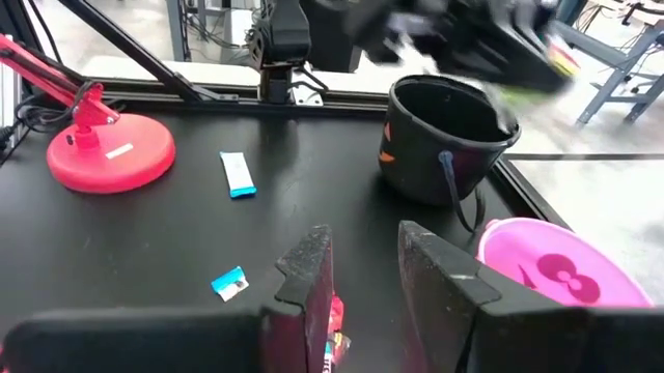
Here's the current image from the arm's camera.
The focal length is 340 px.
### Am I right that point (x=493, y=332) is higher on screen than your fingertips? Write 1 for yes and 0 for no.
0.

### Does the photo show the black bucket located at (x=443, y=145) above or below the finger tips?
The black bucket located at (x=443, y=145) appears above the finger tips in the photo.

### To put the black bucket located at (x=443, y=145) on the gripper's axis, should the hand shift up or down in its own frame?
It's down in the gripper's frame.

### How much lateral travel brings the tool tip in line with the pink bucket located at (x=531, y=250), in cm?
Around 19.7 centimetres to the right.

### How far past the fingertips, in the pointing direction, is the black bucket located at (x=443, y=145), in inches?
Still 11.3 inches.

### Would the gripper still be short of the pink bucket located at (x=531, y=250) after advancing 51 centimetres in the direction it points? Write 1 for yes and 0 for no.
0

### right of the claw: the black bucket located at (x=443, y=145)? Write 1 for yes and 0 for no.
1

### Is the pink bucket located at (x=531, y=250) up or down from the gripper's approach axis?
Move down.

